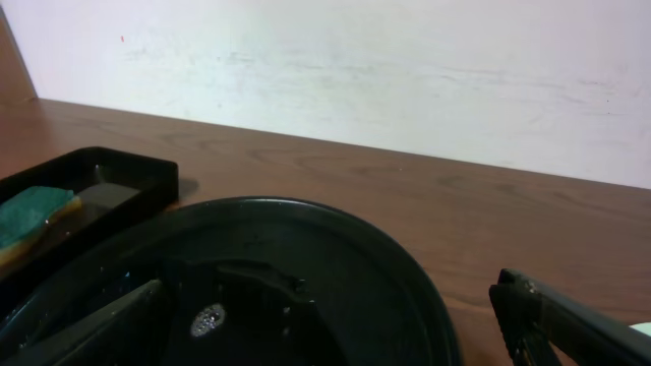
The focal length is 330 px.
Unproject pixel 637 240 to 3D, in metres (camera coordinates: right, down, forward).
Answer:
(0.404, 0.075, 0.420)

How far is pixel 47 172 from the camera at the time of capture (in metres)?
0.446

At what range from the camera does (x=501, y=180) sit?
1.820ft

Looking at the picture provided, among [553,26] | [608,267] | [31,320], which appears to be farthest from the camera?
[553,26]

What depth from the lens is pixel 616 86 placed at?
497mm

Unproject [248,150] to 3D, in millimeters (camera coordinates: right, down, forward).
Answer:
(-135, -56, 603)

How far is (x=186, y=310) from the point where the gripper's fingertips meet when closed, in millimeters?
245

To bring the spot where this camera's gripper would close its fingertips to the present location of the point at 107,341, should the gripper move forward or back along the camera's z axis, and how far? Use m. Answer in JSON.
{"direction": "back", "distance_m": 0.025}

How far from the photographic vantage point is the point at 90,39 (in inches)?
28.10

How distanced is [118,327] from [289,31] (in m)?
0.582

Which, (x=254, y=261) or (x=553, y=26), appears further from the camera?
(x=553, y=26)

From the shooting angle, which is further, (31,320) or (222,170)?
(222,170)

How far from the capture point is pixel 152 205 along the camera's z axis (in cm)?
40.9

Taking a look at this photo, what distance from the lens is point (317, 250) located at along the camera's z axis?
1.201 ft

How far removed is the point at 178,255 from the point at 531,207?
479mm

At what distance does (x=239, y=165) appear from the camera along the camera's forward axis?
1.815 feet

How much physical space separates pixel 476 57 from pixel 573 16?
5.25 inches

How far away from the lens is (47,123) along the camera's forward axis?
2.283ft

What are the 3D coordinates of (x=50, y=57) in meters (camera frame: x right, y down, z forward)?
(-0.642, -0.293, 0.771)

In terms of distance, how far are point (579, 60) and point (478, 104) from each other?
14.9 centimetres

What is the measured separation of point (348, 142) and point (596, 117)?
41.0 cm

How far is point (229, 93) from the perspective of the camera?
2.192 ft

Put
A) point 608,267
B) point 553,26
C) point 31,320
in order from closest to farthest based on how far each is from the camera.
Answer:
point 31,320
point 608,267
point 553,26

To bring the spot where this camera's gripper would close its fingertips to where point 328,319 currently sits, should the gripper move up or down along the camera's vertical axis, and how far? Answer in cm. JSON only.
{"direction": "down", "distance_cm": 8.6}

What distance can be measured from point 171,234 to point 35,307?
131mm

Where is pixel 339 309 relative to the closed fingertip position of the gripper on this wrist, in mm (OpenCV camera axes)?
(15, 81, 203)

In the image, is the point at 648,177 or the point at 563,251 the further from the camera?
the point at 648,177
